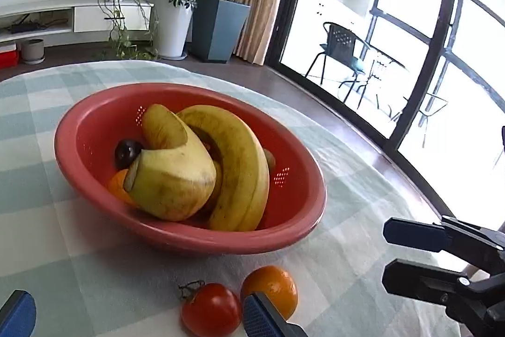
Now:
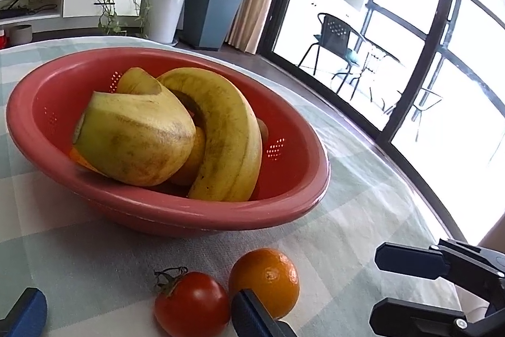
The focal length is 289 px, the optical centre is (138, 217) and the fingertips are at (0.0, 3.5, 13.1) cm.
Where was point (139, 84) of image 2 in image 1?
[166, 126]
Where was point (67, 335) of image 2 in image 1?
out of view
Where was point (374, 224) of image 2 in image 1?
[371, 239]
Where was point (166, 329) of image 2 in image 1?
[190, 328]
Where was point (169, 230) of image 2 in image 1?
[195, 254]
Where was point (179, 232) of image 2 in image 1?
[203, 255]
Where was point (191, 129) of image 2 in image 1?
[213, 173]
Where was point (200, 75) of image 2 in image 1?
[216, 114]
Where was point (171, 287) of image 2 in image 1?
[194, 296]
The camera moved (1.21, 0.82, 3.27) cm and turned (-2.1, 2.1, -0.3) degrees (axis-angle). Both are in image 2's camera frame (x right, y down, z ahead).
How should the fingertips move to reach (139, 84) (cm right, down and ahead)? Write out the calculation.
In image 1: (166, 126)
Lens distortion: too large to triangulate
Estimated depth ≈ 16.2 cm
Right of the camera ≈ 0.1 cm
Down from the camera ≈ -8.0 cm
Offset = (right, down, depth) − fingertips = (0.1, -8.0, 16.2) − (0.0, 3.5, 13.1) = (0.1, -11.5, 3.1) cm
Between the fingers? no
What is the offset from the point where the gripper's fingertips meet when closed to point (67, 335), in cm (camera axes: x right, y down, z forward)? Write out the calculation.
In image 1: out of view, so can't triangulate
Estimated depth ≈ 12.0 cm
Right of the camera ≈ -3.2 cm
Down from the camera ≈ 5.3 cm
Offset = (right, down, depth) − fingertips = (-3.2, 5.3, 12.0) − (0.0, 3.5, 13.1) = (-3.2, 1.8, -1.1) cm
Between the fingers? maybe
